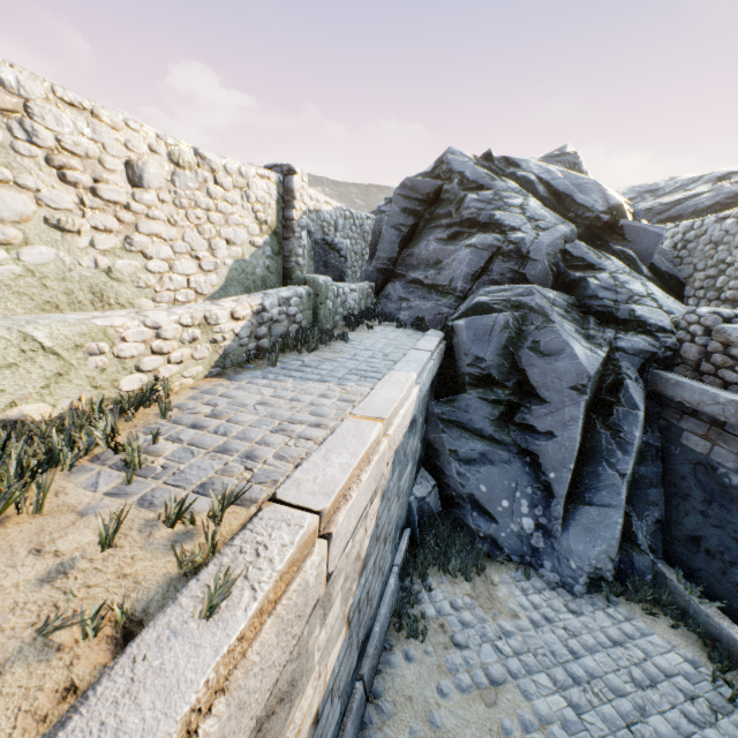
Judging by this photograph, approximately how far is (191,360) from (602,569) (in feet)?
22.6

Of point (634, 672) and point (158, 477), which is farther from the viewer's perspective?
point (634, 672)

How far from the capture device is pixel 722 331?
5.97 m

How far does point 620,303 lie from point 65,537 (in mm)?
8682

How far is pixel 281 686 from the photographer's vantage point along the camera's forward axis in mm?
2031

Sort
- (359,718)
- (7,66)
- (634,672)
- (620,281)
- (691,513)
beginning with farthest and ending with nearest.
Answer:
(620,281) → (691,513) → (634,672) → (359,718) → (7,66)

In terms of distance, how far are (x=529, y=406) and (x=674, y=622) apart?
373 cm

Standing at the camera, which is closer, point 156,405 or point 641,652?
point 156,405

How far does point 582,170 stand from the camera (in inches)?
619

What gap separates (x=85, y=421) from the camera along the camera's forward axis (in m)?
3.23

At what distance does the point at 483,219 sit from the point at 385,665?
8.42m

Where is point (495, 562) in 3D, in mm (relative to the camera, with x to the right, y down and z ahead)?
(2200, 3366, 6430)

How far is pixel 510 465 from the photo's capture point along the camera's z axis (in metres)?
6.75

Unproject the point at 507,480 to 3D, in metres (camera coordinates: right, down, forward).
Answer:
(2.53, 2.02, 6.71)

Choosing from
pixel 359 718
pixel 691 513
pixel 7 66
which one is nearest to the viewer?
pixel 7 66

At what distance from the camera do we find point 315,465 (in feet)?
8.94

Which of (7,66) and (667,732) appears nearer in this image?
(7,66)

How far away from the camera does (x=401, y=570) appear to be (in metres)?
5.89

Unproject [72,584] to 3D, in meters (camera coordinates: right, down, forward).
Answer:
(-1.45, 1.05, 1.80)

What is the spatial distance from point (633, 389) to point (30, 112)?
28.9ft

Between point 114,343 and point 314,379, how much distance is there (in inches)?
88.9

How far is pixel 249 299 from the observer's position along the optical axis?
553 centimetres

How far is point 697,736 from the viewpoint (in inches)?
165
